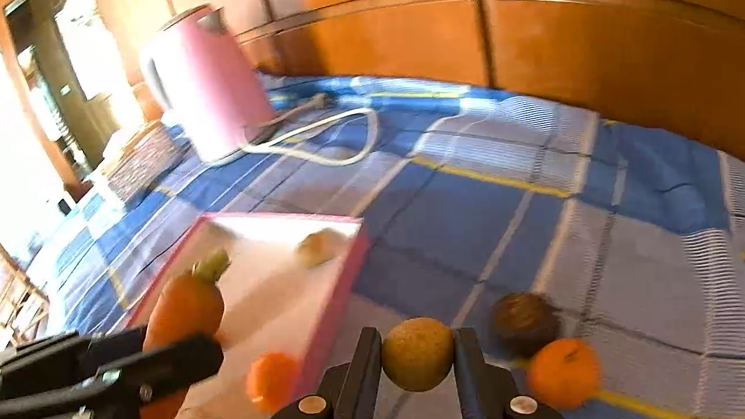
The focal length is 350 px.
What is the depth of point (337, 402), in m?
0.09
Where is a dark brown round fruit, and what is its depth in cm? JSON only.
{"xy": [524, 322], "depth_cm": 19.7}
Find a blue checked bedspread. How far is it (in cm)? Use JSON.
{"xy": [653, 244], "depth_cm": 23.3}
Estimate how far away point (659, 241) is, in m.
0.23
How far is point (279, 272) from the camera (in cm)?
28.1
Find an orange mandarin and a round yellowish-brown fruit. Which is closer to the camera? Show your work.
Orange mandarin: pixel (563, 373), depth ≈ 16.3 cm
Round yellowish-brown fruit: pixel (418, 352), depth ≈ 11.4 cm
Depths: 11.4 < 16.3
Closer to the camera: round yellowish-brown fruit
